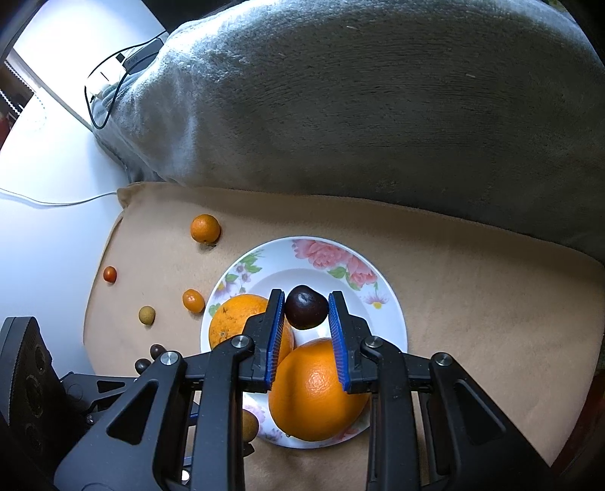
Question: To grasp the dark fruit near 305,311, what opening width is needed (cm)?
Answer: about 2.2 centimetres

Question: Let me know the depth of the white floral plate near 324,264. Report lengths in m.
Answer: about 0.187 metres

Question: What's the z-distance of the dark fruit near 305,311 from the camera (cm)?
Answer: about 11.2 centimetres

